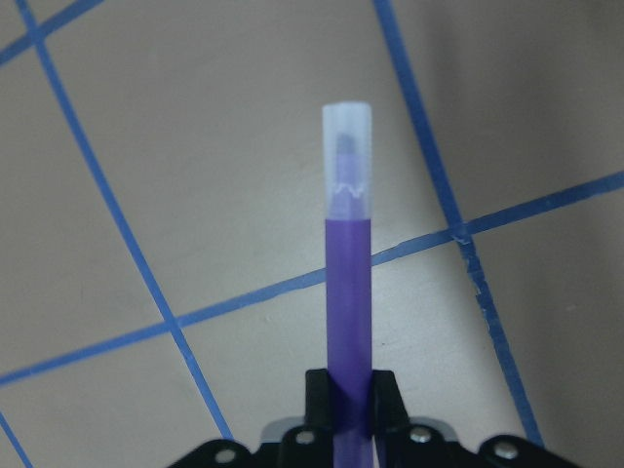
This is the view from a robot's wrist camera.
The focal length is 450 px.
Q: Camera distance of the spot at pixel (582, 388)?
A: 31.3 centimeters
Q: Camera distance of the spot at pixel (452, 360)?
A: 33.0 centimeters
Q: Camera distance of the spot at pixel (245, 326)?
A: 36.3 centimeters
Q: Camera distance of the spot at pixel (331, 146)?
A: 14.2 centimeters
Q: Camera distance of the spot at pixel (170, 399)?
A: 40.2 centimeters
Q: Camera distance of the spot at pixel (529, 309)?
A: 30.7 centimeters
